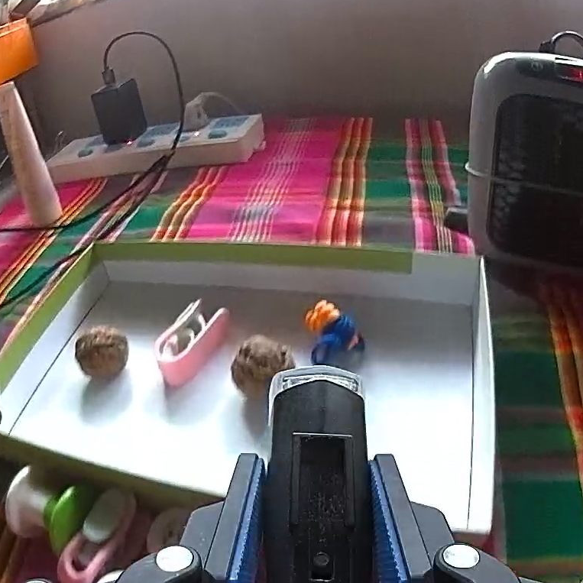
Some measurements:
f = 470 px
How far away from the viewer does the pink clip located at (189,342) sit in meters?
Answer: 0.240
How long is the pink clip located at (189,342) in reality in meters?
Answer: 0.047
